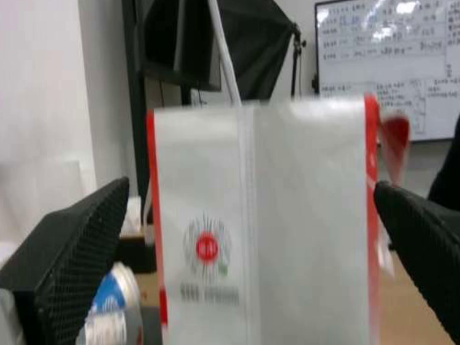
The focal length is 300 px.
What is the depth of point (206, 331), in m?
0.264
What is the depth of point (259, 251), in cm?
24.0
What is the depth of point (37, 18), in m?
0.828
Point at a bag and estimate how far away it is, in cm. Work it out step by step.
Pixel: (260, 228)
Edge pixels: (155, 238), (373, 236)
Span in the image = √((373 − 155)² + (238 − 236)²) = 218 px
Actual span ≈ 17.8 cm
Depth = focal length × actual span ÷ span in the image = 300 × 17.8 ÷ 218 = 24.5 cm
